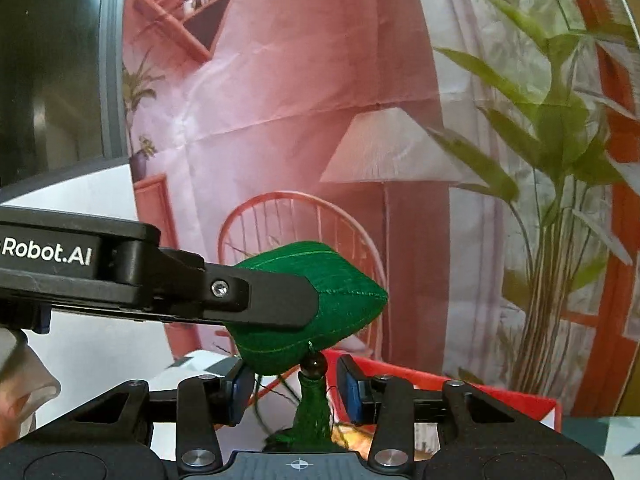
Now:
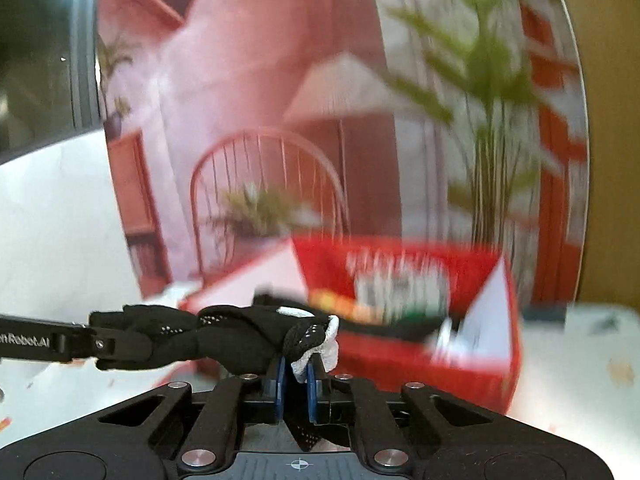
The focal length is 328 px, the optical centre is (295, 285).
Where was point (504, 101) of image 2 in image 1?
[576, 175]
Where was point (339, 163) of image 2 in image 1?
[382, 237]
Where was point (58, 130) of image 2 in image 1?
[86, 158]
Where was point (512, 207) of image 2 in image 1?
[571, 302]
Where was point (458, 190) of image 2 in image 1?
[515, 279]
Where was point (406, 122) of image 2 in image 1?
[463, 194]
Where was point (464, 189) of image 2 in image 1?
[521, 278]
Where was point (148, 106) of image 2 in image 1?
[173, 148]
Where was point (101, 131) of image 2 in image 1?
[128, 168]
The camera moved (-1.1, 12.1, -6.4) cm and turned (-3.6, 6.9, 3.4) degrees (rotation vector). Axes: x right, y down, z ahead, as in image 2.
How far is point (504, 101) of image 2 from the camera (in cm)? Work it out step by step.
Match in image 1: (576, 175)
Lens distortion: too large to triangulate
Depth ≈ 42.8 cm
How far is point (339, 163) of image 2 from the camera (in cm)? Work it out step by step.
Match in image 1: (382, 237)
Lens distortion: too large to triangulate
Depth ≈ 61.6 cm
